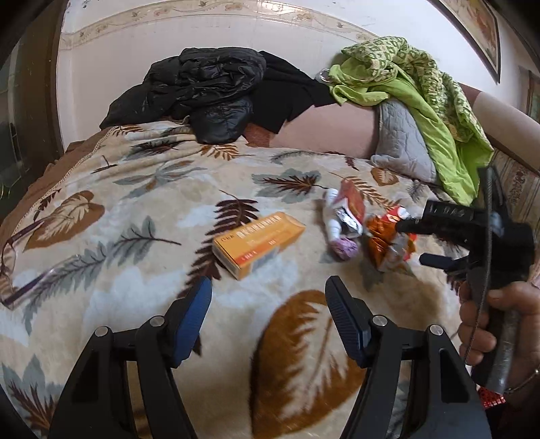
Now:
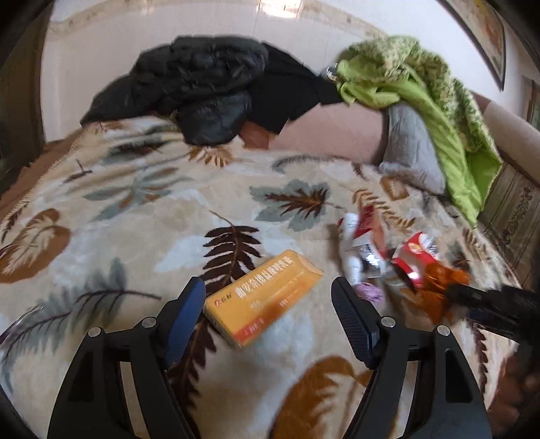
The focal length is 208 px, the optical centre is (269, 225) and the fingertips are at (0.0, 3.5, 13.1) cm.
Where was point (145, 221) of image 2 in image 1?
[170, 192]
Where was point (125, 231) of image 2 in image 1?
[154, 198]
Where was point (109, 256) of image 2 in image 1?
[141, 216]
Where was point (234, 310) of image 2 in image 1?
[235, 244]
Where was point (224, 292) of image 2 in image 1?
[229, 233]
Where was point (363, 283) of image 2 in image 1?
[341, 238]
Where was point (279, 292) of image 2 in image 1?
[269, 236]
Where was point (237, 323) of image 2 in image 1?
[236, 252]
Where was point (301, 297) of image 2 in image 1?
[288, 243]
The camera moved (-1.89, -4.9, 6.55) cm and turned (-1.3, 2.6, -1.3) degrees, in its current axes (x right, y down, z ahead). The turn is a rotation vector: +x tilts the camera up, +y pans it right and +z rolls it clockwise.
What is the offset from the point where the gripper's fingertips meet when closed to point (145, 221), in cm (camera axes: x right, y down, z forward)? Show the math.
In image 1: (170, 192)
Lens distortion: too large to triangulate
Depth ≈ 18.7 cm
Right of the camera ≈ -12.7 cm
Down from the camera ≈ -0.4 cm
Offset = (right, down, depth) - fingertips = (-12.7, -0.4, 18.7) - (0.0, 3.5, 13.1) = (-12.7, -3.9, 5.6) cm
Would closing now pinch that exact spot? no
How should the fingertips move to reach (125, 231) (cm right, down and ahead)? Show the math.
In image 1: (154, 198)
Lens distortion: too large to triangulate
Depth ≈ 17.0 cm
Right of the camera ≈ -14.2 cm
Down from the camera ≈ 0.6 cm
Offset = (right, down, depth) - fingertips = (-14.2, 0.6, 17.0) - (0.0, 3.5, 13.1) = (-14.2, -2.9, 3.9) cm
Would closing now pinch that exact spot? no
